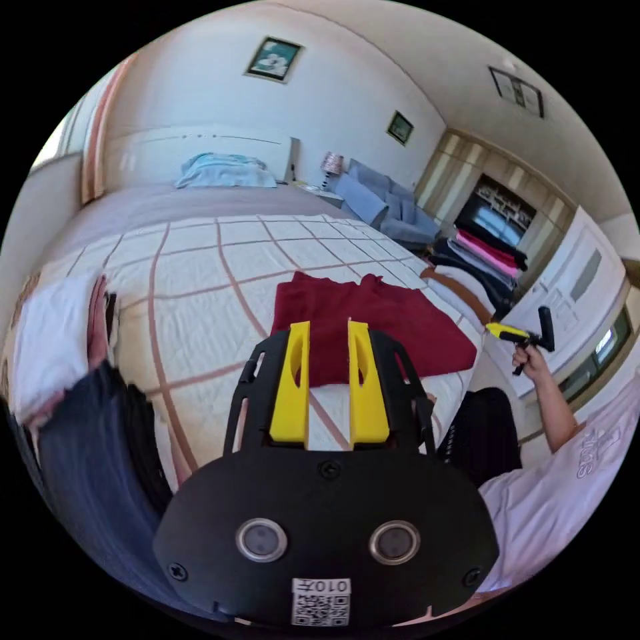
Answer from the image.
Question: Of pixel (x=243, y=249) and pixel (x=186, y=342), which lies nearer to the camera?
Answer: pixel (x=186, y=342)

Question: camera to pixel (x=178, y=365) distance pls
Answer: 0.248 m

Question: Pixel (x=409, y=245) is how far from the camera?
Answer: 2.766 m

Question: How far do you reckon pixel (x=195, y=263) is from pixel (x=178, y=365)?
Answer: 0.305 m

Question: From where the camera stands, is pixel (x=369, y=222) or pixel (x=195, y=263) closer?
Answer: pixel (x=195, y=263)

